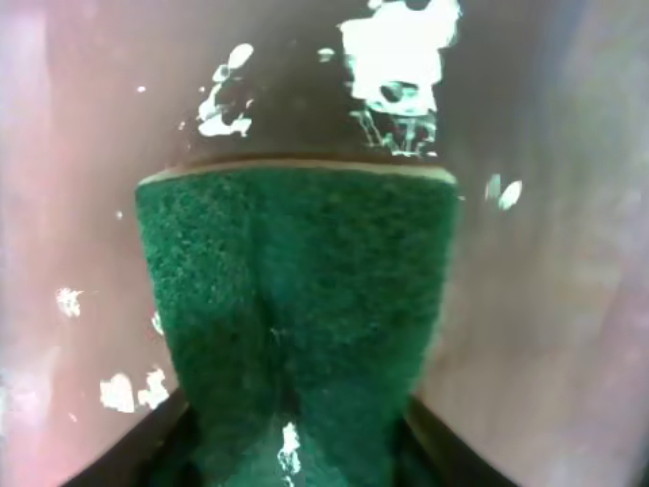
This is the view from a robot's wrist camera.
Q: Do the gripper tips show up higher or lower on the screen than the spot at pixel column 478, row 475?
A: higher
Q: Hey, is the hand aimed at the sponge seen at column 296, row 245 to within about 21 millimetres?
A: no
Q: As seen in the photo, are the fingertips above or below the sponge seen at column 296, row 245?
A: below
